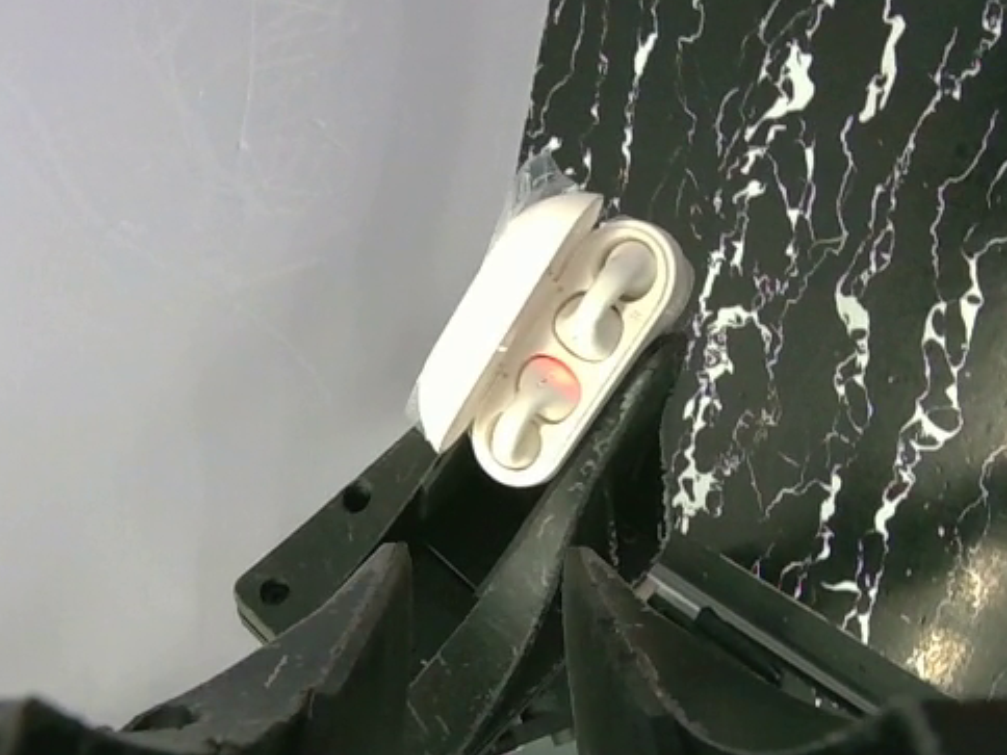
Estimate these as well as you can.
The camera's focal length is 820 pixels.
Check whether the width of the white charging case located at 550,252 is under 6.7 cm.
yes
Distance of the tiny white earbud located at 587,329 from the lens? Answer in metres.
0.175 m.
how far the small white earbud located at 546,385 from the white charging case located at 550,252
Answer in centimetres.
I'd say 3.0 cm.
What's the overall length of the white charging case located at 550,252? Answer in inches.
Around 2.5 in, longest side.
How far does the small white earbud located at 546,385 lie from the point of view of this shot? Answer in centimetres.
About 18.3 cm from the camera.
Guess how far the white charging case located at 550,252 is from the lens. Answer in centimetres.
Maybe 16.8 cm.
